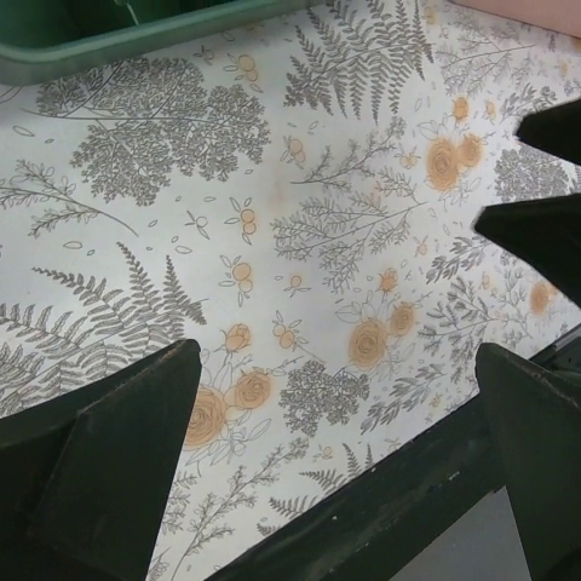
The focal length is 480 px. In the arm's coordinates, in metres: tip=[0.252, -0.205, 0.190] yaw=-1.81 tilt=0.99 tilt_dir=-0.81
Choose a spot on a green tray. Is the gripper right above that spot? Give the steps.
Green tray: at (51, 51)
Where the gripper would land: (155, 303)
Offset right in the picture: about -0.061 m
Offset up in the picture: about 0.104 m
Picture right, in the arm's axes = (cos(yaw), sin(yaw)) = (cos(-1.81), sin(-1.81)) = (-0.237, -0.972)
Picture up, in the arm's axes = (-sin(yaw), cos(yaw)) = (0.972, -0.237)
Move = offset right * picture right + offset up * picture up = -0.061 * (-0.237, -0.972) + 0.104 * (0.972, -0.237) = (0.116, 0.035) m
Target = tip + move = (0.252, -0.205) + (0.116, 0.035) = (0.368, -0.170) m
Distance to move = sqrt(0.116^2 + 0.035^2) = 0.121 m
Lined up (within 0.02 m)? 0.121 >= 0.02, so no
